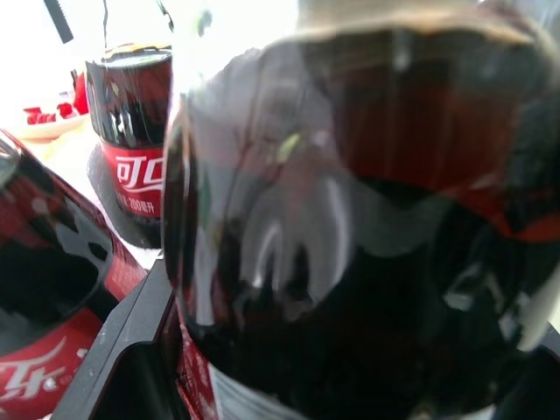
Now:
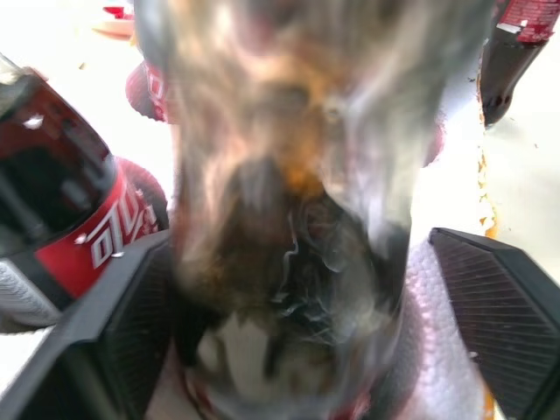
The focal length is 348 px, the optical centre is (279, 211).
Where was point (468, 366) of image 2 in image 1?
out of view
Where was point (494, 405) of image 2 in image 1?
out of view
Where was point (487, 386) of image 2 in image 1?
out of view
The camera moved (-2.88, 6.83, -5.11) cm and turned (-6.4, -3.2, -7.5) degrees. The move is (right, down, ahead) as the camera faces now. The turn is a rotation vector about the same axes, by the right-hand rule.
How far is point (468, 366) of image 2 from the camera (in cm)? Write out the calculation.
Match in image 1: out of view, so can't triangulate
Depth by eye ≈ 8.4 cm
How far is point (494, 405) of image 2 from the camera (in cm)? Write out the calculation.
Match in image 1: out of view, so can't triangulate
Depth by eye ≈ 7.9 cm
